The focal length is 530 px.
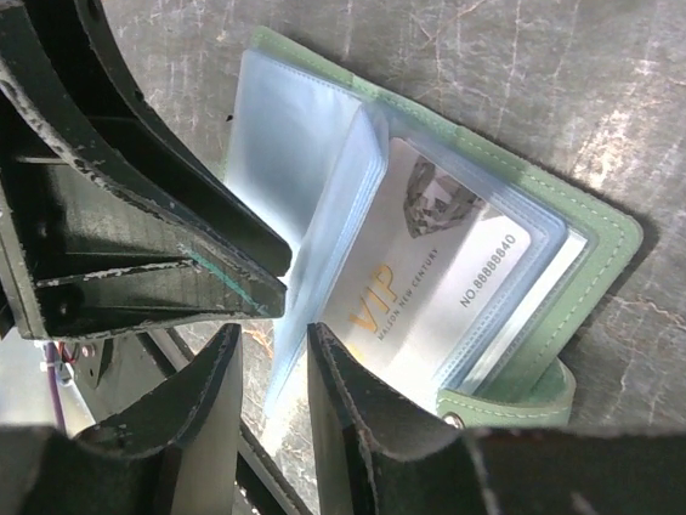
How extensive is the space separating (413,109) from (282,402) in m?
0.139

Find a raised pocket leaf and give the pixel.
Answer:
(338,211)

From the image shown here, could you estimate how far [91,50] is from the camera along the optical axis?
0.157 metres

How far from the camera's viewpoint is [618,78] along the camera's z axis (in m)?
0.136

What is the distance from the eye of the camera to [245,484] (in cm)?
26.8

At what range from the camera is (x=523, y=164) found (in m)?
0.153

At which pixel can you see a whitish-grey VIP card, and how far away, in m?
(429, 283), 0.167 m

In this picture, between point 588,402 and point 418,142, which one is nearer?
point 588,402

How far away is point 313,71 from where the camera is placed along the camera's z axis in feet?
0.664

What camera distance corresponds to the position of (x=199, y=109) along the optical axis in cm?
25.9

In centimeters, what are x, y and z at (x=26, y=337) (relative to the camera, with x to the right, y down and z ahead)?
(-10.0, 2.5, 15.4)

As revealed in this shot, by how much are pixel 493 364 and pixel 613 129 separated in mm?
69

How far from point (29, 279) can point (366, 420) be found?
117mm

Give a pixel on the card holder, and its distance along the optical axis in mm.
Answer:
(605, 241), 136 mm

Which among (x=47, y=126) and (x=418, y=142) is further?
(x=418, y=142)

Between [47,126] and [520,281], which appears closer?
[47,126]

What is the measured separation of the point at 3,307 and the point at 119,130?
67 millimetres

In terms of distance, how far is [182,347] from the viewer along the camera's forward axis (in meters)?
0.301

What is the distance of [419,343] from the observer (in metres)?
0.171

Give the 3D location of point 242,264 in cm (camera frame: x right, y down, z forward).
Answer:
(-3.2, 0.2, 16.5)
